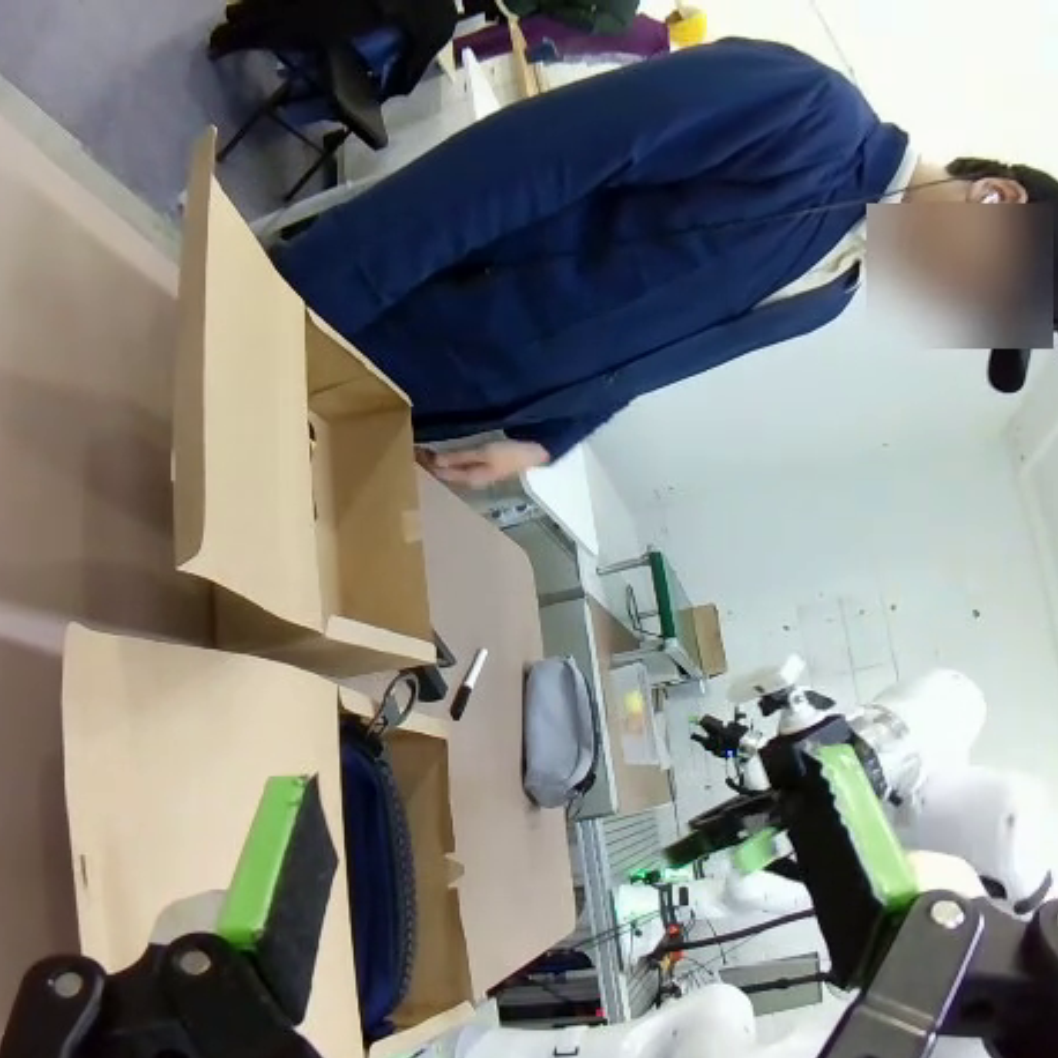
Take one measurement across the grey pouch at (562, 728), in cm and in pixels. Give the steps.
Physical size ≈ 21.0 cm
Edges: (562, 659), (562, 805)
Size in the image = 805 - 659 = 146 px
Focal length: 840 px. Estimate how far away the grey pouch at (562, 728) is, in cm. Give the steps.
Depth = focal length * physical size / size in the image = 840 * 21.0 / 146 = 120.8 cm
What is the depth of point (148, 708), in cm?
37.0
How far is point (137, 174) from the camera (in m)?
1.58
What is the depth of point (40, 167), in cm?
42.0
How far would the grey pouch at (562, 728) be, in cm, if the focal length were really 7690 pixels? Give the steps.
Depth = focal length * physical size / size in the image = 7690 * 21.0 / 146 = 1106.1 cm
